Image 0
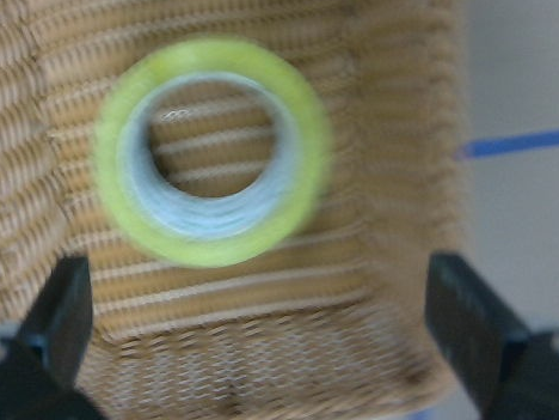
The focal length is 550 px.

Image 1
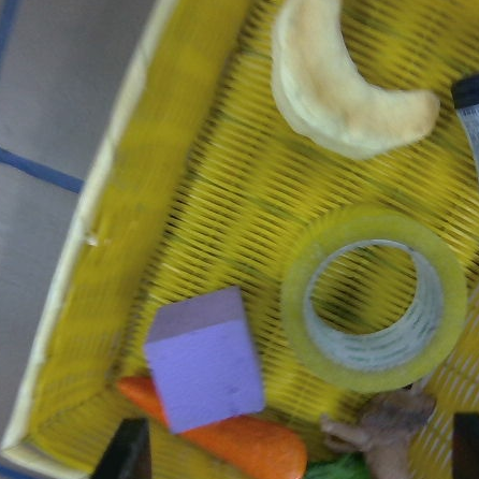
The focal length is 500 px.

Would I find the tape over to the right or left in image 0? left
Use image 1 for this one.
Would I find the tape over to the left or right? right
